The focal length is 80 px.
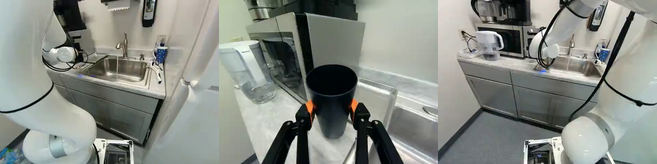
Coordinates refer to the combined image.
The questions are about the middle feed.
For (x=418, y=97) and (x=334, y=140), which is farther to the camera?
(x=418, y=97)

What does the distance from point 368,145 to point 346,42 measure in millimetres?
366

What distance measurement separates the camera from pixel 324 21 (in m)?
0.208

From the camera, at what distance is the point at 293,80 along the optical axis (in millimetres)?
309

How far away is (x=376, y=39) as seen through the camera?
447mm

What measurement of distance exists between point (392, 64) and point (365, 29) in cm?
24.8

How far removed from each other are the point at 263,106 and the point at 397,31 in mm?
728

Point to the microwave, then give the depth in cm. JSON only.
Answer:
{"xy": [332, 41], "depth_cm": 25.7}

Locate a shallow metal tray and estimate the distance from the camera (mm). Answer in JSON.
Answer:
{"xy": [374, 92], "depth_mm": 459}

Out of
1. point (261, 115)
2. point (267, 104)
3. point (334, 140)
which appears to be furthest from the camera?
point (267, 104)

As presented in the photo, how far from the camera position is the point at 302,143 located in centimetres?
9.4

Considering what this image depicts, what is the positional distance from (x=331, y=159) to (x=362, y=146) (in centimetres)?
18.9

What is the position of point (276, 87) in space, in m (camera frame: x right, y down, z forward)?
(-0.339, 0.010, 0.504)

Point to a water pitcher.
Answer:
(248,71)

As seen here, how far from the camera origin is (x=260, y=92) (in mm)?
366

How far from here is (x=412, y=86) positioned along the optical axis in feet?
1.354

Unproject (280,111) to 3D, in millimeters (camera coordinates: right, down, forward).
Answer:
(-227, 111, 357)

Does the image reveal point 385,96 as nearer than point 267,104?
No

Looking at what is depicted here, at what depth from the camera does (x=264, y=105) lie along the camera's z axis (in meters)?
0.381

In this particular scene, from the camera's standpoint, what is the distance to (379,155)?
9.8 cm
